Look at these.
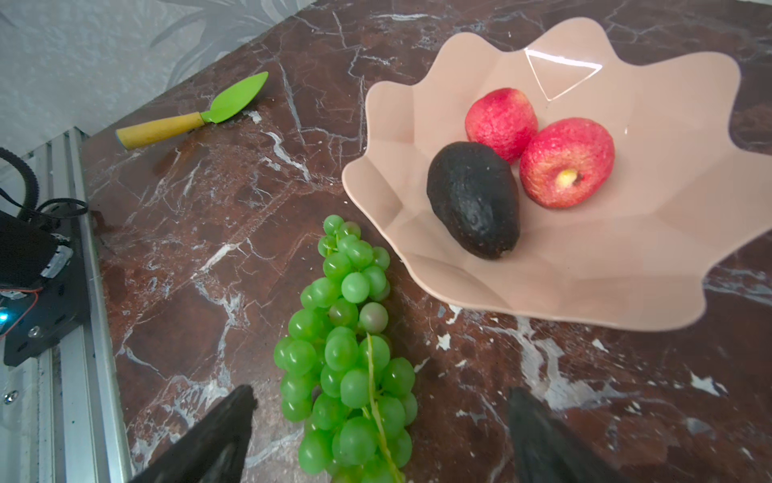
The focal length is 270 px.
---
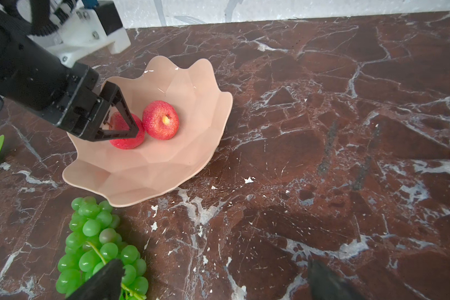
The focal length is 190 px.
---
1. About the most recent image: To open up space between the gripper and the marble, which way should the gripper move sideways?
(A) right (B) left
(B)
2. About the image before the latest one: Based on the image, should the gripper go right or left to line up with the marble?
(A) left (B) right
(A)
